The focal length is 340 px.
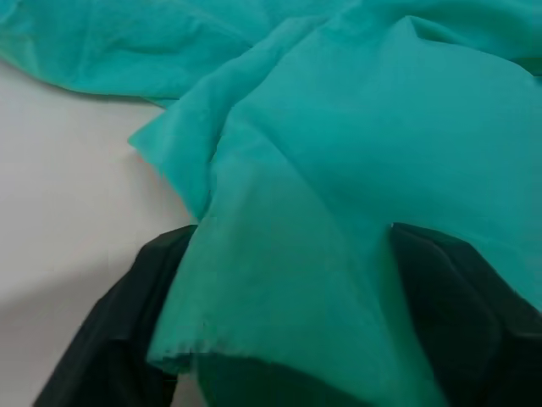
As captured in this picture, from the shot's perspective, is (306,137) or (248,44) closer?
(306,137)

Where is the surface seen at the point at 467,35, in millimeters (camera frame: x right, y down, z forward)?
(82, -72, 138)

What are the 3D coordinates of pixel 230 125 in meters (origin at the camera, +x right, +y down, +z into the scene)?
(-0.013, -0.026, 0.107)

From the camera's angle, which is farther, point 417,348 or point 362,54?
point 362,54

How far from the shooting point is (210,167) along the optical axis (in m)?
0.104

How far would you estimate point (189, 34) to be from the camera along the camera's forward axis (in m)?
0.145

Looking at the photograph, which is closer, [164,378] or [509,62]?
[164,378]

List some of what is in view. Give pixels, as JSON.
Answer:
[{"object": "cloth", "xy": [279, 280]}]

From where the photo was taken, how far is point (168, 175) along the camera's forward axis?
0.099 metres

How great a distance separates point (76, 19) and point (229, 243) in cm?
12.9

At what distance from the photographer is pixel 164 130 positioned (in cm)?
10.6

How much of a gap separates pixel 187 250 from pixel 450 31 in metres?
0.140

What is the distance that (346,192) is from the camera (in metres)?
0.104

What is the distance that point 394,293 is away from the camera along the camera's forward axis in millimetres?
89

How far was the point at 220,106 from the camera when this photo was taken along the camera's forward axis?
4.58 inches

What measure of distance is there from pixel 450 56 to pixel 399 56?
0.066 ft

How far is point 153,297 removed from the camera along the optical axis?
6.4 cm

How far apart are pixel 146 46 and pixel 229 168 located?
0.087 metres
